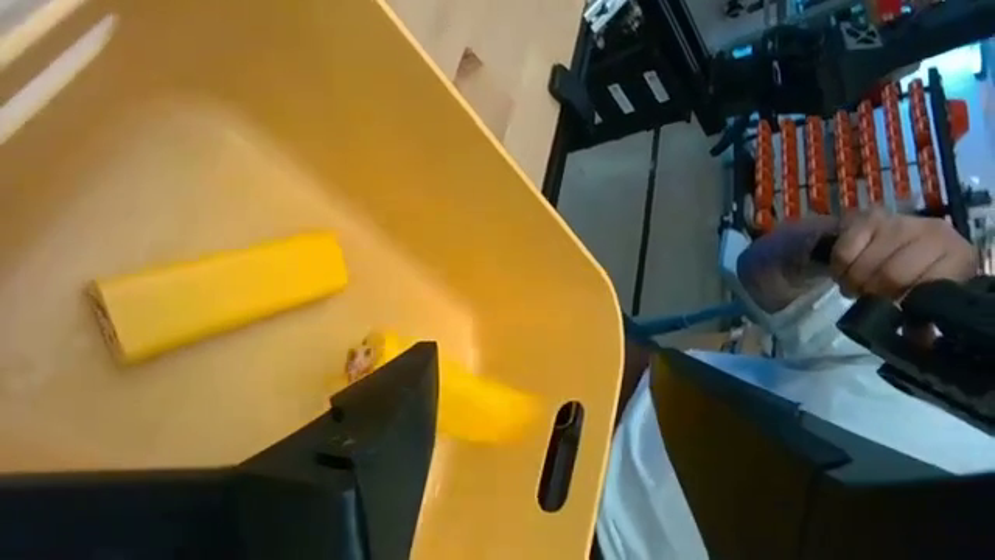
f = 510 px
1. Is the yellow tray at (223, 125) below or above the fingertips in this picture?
above
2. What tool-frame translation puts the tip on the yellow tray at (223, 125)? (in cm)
10.8 left, 4.8 up, 8.7 forward
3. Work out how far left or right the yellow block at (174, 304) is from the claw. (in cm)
10.4 left
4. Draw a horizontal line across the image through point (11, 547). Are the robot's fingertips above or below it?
above
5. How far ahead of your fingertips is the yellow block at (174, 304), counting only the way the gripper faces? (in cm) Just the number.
3.6
